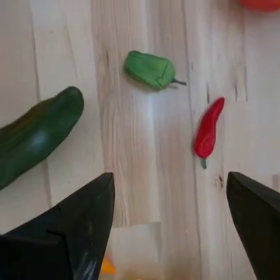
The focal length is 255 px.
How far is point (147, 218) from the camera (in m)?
0.216
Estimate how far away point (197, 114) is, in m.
0.219
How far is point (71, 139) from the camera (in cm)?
20.0
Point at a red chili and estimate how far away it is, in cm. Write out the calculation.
Location: (208, 129)
Endpoints: (200, 159), (213, 101)
Apparent span = sqrt((213 - 200)**2 + (159 - 101)**2) = 59 px
True span ~ 5.2 cm
Distance = focal length * true span / apparent span = 255 * 5.2 / 59 = 22.5 cm
